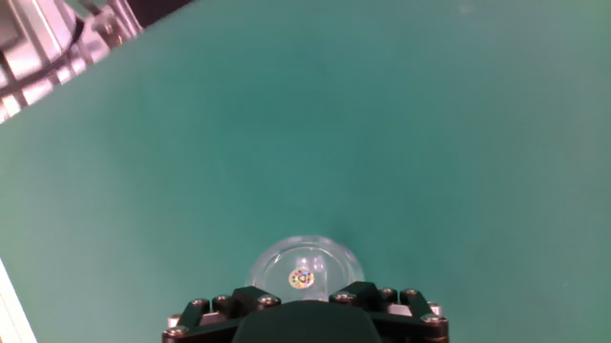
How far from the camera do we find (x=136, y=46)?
44.1cm

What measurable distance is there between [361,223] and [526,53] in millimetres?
224

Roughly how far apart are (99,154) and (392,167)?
28.8 centimetres

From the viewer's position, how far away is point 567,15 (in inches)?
16.19

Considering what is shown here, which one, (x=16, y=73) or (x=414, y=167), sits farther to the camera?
(x=16, y=73)

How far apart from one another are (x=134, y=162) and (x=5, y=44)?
7.86 inches

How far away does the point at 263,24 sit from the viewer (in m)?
0.434

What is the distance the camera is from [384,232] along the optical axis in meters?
0.401

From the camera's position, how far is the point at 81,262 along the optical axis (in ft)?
1.370

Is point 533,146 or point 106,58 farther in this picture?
point 106,58

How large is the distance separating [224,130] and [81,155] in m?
0.146

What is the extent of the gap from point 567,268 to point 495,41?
0.219 metres

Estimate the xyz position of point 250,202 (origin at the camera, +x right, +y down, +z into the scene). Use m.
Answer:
(-0.056, 0.024, 0.413)

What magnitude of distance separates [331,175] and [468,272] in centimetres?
15.2

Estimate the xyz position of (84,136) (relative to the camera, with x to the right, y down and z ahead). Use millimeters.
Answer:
(-225, -41, 433)

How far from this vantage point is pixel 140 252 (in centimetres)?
41.4

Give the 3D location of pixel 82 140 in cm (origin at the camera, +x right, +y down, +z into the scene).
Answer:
(-22.7, -3.7, 43.3)

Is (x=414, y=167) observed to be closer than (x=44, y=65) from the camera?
Yes

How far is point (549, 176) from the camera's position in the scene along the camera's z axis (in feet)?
1.298

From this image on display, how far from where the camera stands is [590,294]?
0.381m

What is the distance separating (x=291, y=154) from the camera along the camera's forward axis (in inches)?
16.36
